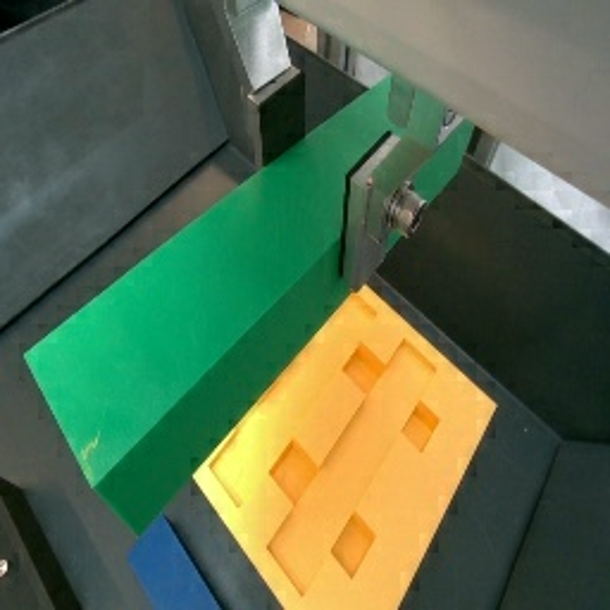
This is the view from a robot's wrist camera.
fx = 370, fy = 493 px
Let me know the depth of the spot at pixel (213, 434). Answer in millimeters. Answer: 111 millimeters.
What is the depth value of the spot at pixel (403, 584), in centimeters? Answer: 29.0 centimeters.
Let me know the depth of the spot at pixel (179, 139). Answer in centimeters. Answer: 54.1 centimeters.
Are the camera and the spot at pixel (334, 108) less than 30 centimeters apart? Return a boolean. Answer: False
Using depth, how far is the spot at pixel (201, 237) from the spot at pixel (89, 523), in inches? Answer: 13.3 inches.
